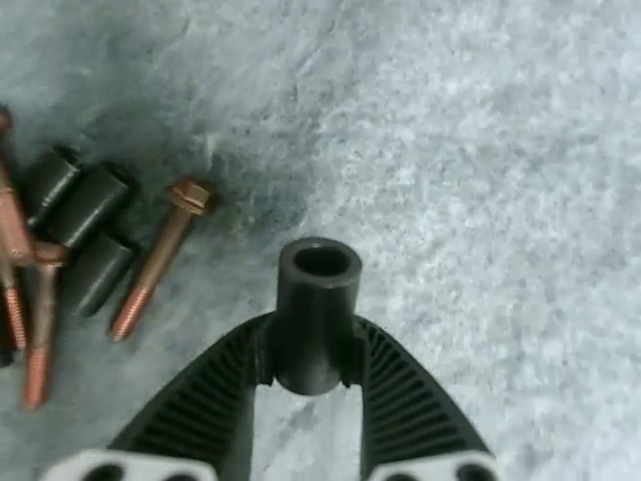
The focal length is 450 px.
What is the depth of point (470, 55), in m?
0.17
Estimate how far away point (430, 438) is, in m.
0.08
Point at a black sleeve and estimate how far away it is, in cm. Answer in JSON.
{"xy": [318, 291], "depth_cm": 10.3}
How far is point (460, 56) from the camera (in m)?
0.17
